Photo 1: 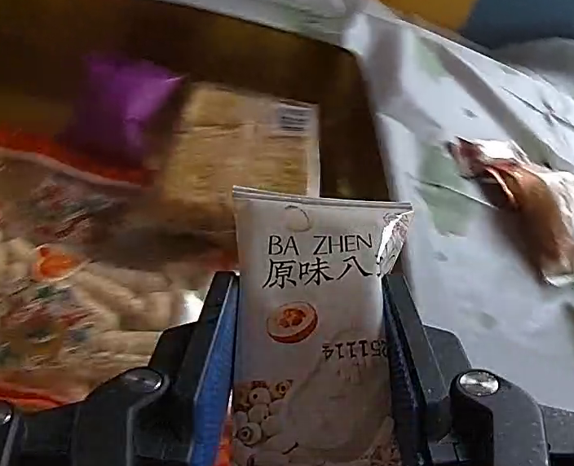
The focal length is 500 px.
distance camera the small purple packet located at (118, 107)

roughly 0.231 m

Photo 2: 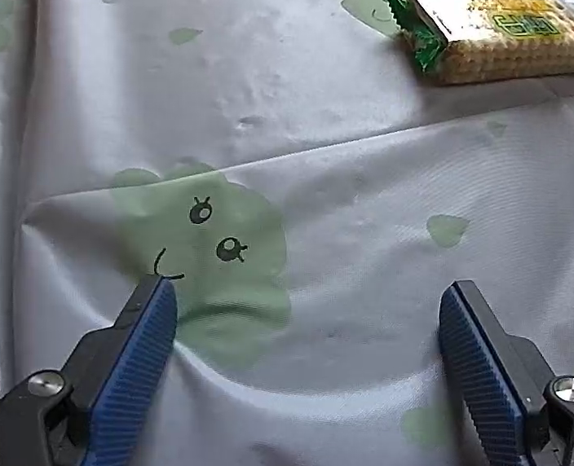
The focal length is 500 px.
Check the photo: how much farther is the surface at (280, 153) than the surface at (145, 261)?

roughly 0.023 m

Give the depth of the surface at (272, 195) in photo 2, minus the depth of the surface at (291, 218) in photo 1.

0.030 m

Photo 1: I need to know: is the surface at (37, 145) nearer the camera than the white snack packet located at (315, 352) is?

nope

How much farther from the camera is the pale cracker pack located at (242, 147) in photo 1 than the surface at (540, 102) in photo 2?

0.068 m

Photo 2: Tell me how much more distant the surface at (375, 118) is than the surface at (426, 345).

roughly 0.043 m

